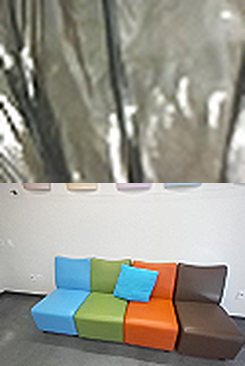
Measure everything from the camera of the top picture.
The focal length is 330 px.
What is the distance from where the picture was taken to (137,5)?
124mm

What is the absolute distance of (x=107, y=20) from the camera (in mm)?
124

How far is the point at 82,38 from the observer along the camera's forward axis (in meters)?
0.12

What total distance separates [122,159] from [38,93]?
40 mm

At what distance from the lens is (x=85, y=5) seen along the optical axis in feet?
0.42

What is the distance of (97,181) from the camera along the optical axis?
0.381ft

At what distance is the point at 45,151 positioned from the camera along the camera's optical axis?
4.84 inches

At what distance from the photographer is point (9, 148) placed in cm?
12.4

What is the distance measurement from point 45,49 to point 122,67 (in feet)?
0.10

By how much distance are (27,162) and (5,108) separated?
0.02 m

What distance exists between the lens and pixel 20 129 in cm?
12.5

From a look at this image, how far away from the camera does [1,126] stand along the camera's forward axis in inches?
4.89

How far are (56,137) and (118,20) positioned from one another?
0.05 meters

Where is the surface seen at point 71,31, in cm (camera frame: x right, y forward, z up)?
(-2.0, 12.5, 2.3)

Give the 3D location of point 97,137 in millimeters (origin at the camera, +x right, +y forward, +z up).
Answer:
(-9, 118, -16)

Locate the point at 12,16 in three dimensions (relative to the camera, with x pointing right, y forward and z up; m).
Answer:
(-0.044, 0.128, 0.030)
